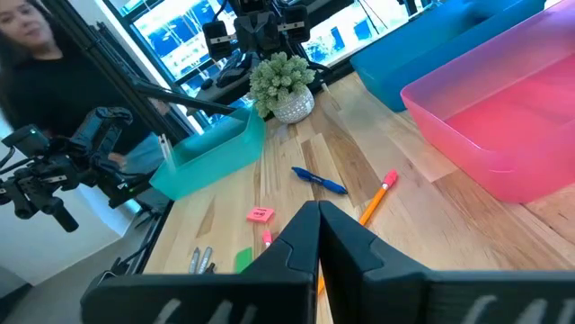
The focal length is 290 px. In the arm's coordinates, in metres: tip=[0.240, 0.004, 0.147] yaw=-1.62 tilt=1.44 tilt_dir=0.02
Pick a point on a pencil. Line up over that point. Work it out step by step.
Pencil: pixel (390, 178)
Going straight down, the gripper lands: below the picture
Error right in the picture ≈ 0.036 m
Error up in the picture ≈ 0.206 m
Picture right, in the arm's axes = (cos(yaw), sin(yaw)) = (cos(-1.62), sin(-1.62)) = (-0.049, -0.999)
Picture up, in the arm's axes = (-sin(yaw), cos(yaw)) = (0.999, -0.049)
Move = error right × picture right + error up × picture up = 0.036 × (-0.049, -0.999) + 0.206 × (0.999, -0.049) = (0.204, -0.046) m
Target = tip + move = (0.240, 0.004) + (0.204, -0.046) = (0.444, -0.042) m
Distance to move = √(0.204² + (-0.046)²) = 0.209 m
Lined up to begin with (within 0.02 m)? 0.209 ≥ 0.02, so no
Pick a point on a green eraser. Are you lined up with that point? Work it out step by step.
Green eraser: pixel (244, 255)
Going straight down, the gripper lands: below the picture
Error right in the picture ≈ -0.170 m
Error up in the picture ≈ 0.185 m
Picture right, in the arm's axes = (cos(yaw), sin(yaw)) = (cos(-1.62), sin(-1.62)) = (-0.049, -0.999)
Picture up, in the arm's axes = (-sin(yaw), cos(yaw)) = (0.999, -0.049)
Move = error right × picture right + error up × picture up = -0.170 × (-0.049, -0.999) + 0.185 × (0.999, -0.049) = (0.193, 0.161) m
Target = tip + move = (0.240, 0.004) + (0.193, 0.161) = (0.433, 0.165) m
Distance to move = √(0.193² + 0.161²) = 0.251 m
Lined up (within 0.02 m)? 0.251 ≥ 0.02, so no
